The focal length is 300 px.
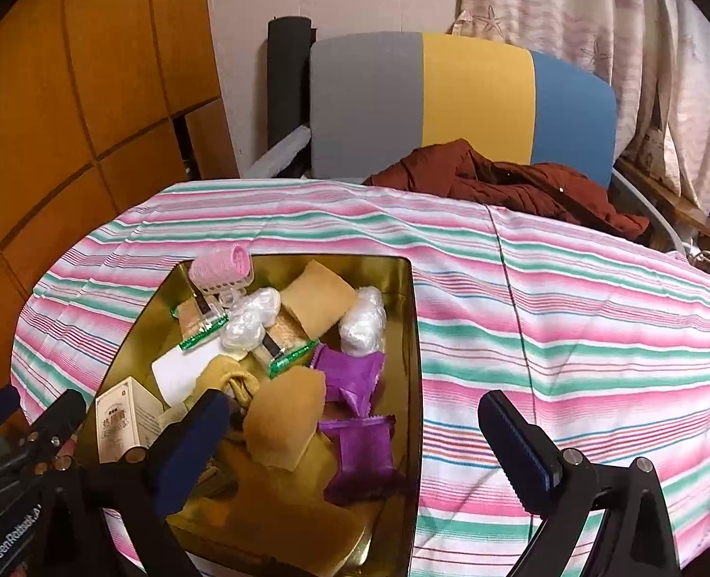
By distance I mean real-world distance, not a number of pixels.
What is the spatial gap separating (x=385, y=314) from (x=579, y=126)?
1.02 m

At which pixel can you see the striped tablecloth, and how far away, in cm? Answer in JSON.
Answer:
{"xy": [574, 323], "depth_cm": 26.8}

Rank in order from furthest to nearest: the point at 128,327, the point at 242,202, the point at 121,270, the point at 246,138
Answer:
the point at 246,138 → the point at 242,202 → the point at 121,270 → the point at 128,327

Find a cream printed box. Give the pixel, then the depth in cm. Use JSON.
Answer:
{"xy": [119, 418], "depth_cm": 16.1}

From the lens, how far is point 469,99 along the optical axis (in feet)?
2.44

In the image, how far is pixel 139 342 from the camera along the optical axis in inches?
9.56

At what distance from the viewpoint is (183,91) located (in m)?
0.80

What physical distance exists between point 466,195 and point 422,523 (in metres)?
0.54

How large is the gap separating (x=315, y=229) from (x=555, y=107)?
36.09 inches

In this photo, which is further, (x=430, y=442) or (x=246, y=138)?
(x=246, y=138)

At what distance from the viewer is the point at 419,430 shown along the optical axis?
161mm

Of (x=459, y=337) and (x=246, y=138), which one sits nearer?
(x=459, y=337)

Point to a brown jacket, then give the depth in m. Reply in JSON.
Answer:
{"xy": [506, 187], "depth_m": 0.520}

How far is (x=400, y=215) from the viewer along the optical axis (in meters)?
0.42

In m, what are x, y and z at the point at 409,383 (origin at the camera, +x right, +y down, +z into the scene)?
(0.045, 0.078, 0.235)

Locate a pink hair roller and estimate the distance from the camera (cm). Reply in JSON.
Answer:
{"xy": [220, 269], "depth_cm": 27.1}

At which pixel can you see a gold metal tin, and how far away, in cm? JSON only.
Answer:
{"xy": [411, 333], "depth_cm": 23.1}

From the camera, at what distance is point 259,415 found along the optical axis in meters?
0.16

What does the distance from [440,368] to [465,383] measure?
0.087ft

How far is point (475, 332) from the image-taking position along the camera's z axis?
26.5 centimetres

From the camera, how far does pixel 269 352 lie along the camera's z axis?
0.25m

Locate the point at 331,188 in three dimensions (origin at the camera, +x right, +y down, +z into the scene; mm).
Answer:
(-40, -171, 490)
